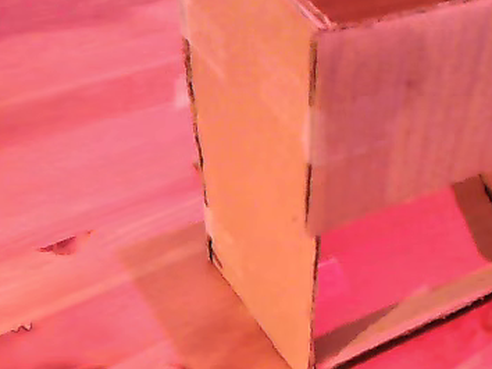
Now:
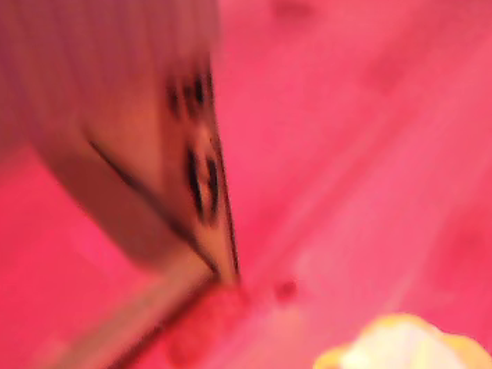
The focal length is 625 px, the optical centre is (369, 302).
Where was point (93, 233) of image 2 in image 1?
[460, 223]
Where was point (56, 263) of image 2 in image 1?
[434, 236]
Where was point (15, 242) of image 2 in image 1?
[413, 215]
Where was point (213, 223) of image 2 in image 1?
out of view
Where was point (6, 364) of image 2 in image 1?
[392, 288]
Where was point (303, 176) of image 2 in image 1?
out of view
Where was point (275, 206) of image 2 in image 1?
out of view
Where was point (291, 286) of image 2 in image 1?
out of view
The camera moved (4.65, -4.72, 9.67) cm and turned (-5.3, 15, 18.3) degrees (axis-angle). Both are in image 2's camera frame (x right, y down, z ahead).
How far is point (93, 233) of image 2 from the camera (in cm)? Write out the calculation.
Same point in image 1: (460, 223)
Lens distortion: small
With the camera's turn undone = (460, 223) rotated by (5.3, -15, -18.3) degrees = (259, 165)
Disparity in x = 259 - 93 = 166 px
Pixels from centre = 259 - 369 = -110 px
Depth = (focal length · move right - pixels from centre · move ahead) / disparity = (625 · 4.65 - (-110) · 9.67) / 166 = (2906.25 - (-1063.7)) / 166 = 3969.95 / 166 = 23.9 cm
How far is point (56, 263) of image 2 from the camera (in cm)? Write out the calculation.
Same point in image 1: (434, 236)
Lens distortion: small
With the camera's turn undone = (434, 236) rotated by (5.3, -15, -18.3) degrees = (237, 185)
Disparity in x = 237 - 56 = 181 px
Pixels from centre = 237 - 369 = -132 px
Depth = (focal length · move right - pixels from centre · move ahead) / disparity = (625 · 4.65 - (-132) · 9.67) / 181 = (2906.25 - (-1276.44)) / 181 = 4182.69 / 181 = 23.1 cm
